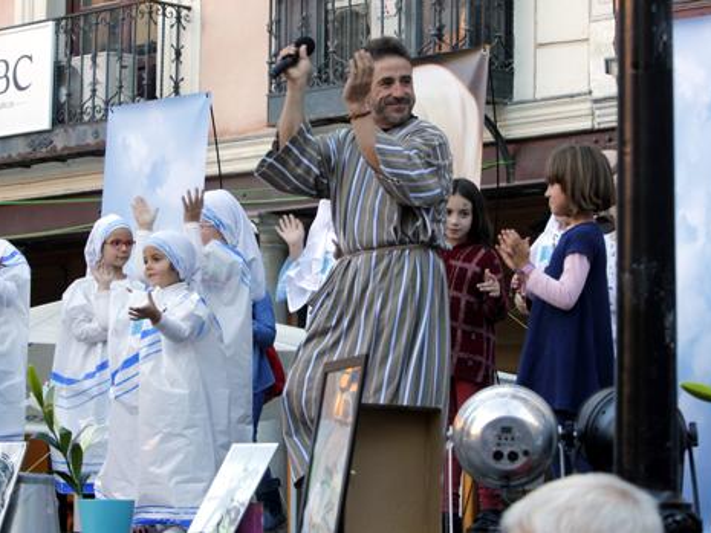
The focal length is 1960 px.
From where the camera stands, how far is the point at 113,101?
55.9 ft

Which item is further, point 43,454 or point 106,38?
point 106,38

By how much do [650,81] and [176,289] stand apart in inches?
162

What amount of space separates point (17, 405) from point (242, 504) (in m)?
3.25

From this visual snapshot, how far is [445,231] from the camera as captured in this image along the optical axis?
7346mm

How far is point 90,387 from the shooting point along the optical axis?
391 inches

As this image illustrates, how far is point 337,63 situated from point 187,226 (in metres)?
6.92

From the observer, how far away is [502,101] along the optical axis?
14491mm

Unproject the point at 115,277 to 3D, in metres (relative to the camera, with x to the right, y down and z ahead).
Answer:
(-1.24, 0.06, 10.06)

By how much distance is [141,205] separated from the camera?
34.9 ft

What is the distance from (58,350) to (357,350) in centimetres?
414

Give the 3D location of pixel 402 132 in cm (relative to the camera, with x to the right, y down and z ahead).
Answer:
(16, -44, 643)

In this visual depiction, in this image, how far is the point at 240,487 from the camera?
6.65m

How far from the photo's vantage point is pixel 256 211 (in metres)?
16.0

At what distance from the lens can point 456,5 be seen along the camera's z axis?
47.9 feet

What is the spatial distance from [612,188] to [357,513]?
2.11 metres

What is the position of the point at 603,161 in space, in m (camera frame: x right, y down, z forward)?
(0.91, -0.39, 7.18)

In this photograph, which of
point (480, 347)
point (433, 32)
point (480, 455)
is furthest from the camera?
point (433, 32)

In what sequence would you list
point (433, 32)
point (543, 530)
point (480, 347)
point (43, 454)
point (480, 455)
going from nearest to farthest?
point (543, 530) < point (480, 455) < point (480, 347) < point (43, 454) < point (433, 32)

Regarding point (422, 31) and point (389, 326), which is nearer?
point (389, 326)

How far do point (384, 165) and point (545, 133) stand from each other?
8260 mm

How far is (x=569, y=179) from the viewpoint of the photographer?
715 centimetres

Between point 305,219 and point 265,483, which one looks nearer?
point 265,483
